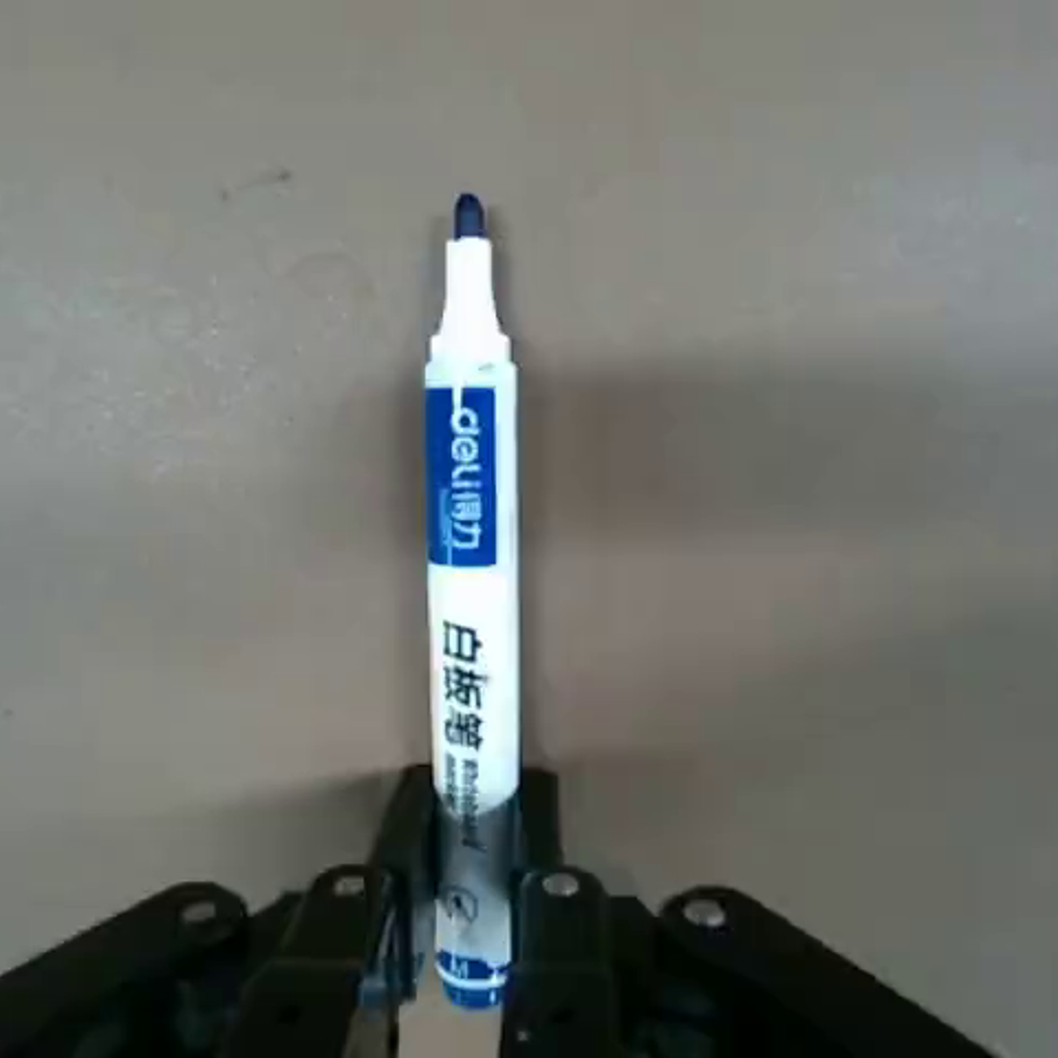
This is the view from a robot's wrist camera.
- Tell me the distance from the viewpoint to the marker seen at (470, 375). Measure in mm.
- about 128 millimetres
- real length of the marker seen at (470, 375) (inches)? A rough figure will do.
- about 5 inches
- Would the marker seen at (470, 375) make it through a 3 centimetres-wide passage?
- yes
